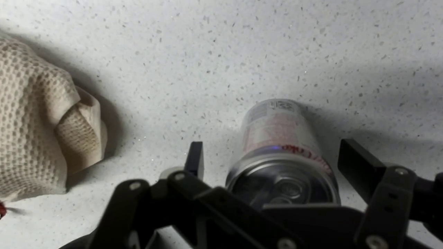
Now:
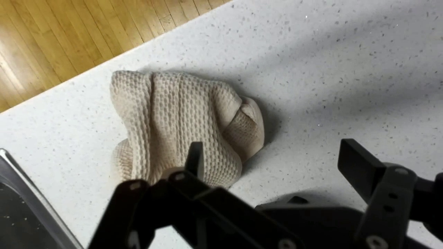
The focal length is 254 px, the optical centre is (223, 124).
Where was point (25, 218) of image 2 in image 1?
out of view
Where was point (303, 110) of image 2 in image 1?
[160, 133]
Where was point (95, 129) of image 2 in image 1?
out of view
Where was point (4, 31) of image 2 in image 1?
out of view
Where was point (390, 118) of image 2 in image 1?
hidden
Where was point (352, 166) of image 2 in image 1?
on the gripper
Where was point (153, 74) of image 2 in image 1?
out of view
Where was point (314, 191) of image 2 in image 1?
hidden
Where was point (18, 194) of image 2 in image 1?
out of view
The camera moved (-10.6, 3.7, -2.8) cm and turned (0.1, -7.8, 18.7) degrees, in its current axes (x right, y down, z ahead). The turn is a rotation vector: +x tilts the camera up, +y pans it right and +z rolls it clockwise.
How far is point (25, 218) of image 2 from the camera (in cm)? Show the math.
In image 1: out of view, so can't triangulate
Depth by eye ~ 42.5 cm
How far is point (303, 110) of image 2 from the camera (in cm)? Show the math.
In image 1: (160, 133)
Lens distortion: small
Without the rotation = (160, 133) rotated by (-0.1, 7.8, -18.7) degrees = (201, 147)
Disparity in x = 201 - 303 = -102 px
Pixels from centre = 201 - 223 = -22 px
Depth = (focal length * move right - pixels from centre * move ahead) / disparity = (254 * (-10.6) - (-22) * (-2.8)) / (-102) = (-2692.4 - 61.6) / (-102) = -2754 / (-102) = 27.0 cm
